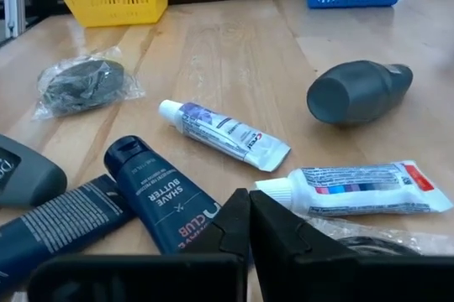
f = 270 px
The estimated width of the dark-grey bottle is 4.3 centimeters.
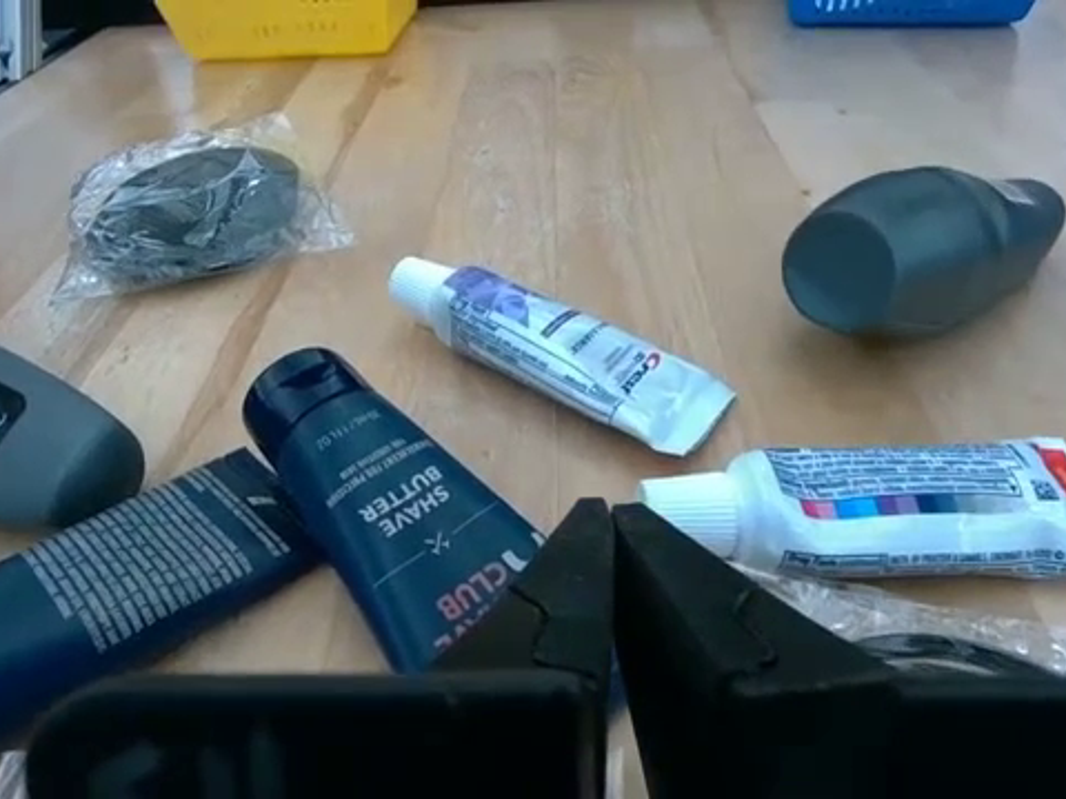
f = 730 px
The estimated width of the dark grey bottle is 4.4 centimeters.
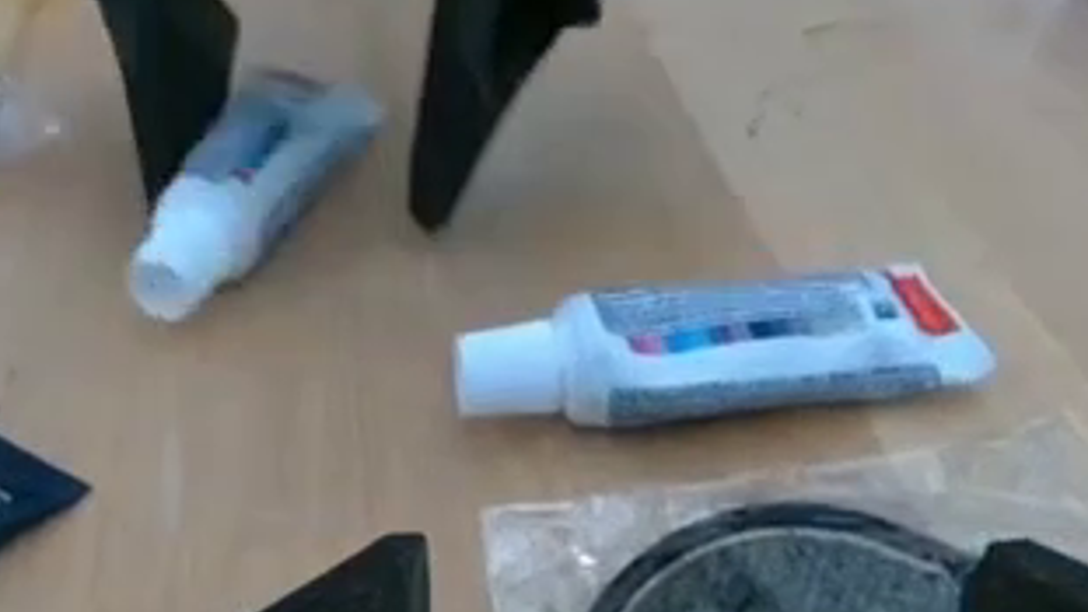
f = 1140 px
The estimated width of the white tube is 2.6 centimeters.
